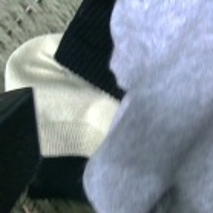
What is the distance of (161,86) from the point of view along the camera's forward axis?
4.46 inches

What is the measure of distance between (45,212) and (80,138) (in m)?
0.07

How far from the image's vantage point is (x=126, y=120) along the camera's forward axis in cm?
11.3

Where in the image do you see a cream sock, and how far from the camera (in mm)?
(51, 106), 182 mm

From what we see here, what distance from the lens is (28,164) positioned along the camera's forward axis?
0.09 meters

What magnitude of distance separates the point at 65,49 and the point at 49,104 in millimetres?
30

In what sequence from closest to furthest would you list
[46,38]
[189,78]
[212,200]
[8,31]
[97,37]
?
1. [189,78]
2. [212,200]
3. [97,37]
4. [46,38]
5. [8,31]

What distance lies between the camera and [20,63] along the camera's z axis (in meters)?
0.19

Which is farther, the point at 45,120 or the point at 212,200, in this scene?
the point at 45,120

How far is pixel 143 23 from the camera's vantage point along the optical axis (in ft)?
0.40

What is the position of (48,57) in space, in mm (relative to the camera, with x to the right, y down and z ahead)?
(-32, -28, 193)

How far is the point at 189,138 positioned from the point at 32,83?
3.77 inches

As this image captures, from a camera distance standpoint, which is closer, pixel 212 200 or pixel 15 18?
pixel 212 200

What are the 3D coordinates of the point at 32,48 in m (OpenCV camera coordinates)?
(-0.040, -0.033, 0.194)

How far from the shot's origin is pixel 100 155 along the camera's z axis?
115 mm

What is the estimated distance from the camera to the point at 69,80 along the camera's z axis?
18.7cm

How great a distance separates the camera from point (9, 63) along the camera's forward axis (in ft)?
0.61

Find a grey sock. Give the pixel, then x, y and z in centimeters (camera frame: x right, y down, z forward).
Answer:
[186, 86], at (2.7, -0.7, 11.2)
